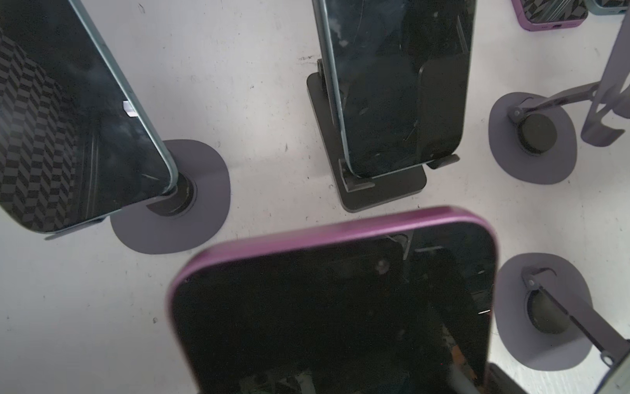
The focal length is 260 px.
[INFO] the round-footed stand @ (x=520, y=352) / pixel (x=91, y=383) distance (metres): 0.295
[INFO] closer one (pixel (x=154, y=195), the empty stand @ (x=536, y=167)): pixel (x=154, y=195)
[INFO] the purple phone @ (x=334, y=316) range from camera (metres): 0.063
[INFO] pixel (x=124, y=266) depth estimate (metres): 0.203
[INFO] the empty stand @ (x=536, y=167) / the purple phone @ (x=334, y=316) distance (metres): 0.243
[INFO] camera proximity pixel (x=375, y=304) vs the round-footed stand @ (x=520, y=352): pixel (x=375, y=304)
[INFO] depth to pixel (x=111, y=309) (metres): 0.194
